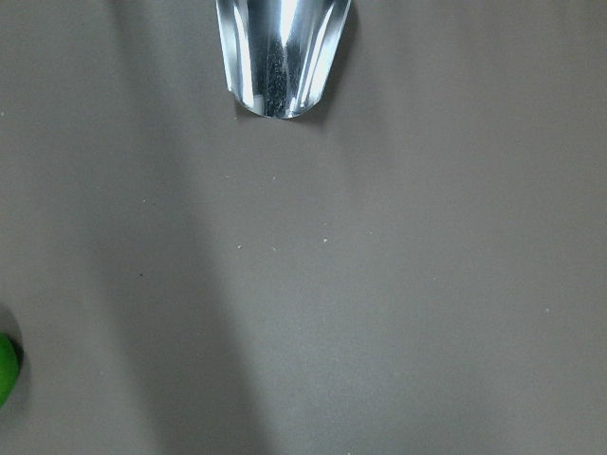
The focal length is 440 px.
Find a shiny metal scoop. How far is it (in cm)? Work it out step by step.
Position in the image: (282, 57)
Edge pixels: (223, 59), (334, 59)
Apparent span = 334 - 223 = 111 px
Real span ≈ 7.9 cm
Depth = focal length * real span / apparent span = 440 * 7.9 / 111 = 31.3 cm
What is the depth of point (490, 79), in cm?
33.6
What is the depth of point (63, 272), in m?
0.34
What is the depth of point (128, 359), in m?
0.35
